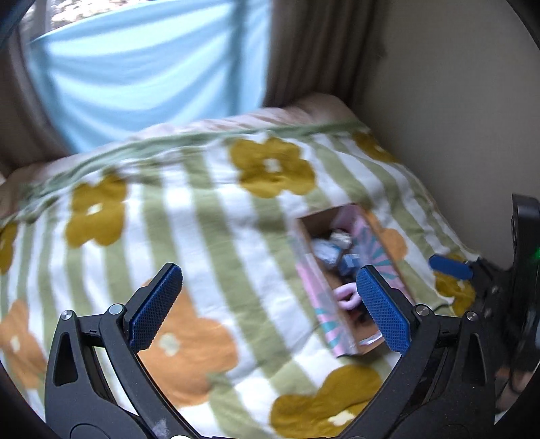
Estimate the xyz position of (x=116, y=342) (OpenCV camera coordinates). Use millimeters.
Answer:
(-53, 47, 46)

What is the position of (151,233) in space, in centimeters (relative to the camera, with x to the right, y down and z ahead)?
(-29.1, 6.3, 44.8)

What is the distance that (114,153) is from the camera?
1.803 feet

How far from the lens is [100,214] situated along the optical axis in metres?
0.438

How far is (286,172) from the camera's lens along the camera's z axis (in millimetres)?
616

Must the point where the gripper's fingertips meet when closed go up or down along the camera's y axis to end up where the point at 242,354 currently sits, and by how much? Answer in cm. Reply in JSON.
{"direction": "down", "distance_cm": 26.0}

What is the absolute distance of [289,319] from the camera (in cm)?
40.0

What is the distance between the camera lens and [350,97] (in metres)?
0.992

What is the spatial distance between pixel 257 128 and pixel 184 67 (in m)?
0.485

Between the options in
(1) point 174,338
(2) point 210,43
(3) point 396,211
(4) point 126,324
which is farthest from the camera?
(2) point 210,43

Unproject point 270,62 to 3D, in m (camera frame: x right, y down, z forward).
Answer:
(0.004, -0.594, 0.707)

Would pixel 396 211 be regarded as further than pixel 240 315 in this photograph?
Yes

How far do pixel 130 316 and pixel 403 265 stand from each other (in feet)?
2.064

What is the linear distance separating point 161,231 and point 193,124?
0.425 meters

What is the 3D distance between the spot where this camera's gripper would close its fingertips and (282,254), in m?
0.376

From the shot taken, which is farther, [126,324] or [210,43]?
[210,43]

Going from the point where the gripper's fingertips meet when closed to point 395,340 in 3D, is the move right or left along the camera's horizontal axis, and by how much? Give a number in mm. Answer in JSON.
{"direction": "right", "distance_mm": 52}

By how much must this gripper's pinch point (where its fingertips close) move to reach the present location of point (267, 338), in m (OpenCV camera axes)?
(-0.005, 0.236, 0.240)

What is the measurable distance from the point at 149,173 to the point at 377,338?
28.15 inches

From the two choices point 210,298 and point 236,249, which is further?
point 236,249

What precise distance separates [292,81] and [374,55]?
19.32 inches

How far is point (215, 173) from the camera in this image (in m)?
0.592

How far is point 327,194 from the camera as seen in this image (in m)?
0.570

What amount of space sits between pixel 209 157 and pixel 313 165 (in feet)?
1.065

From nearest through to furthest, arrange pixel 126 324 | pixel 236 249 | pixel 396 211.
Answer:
pixel 126 324 < pixel 236 249 < pixel 396 211

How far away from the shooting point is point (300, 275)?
0.469 meters

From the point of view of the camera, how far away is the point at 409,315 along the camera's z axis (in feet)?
0.199
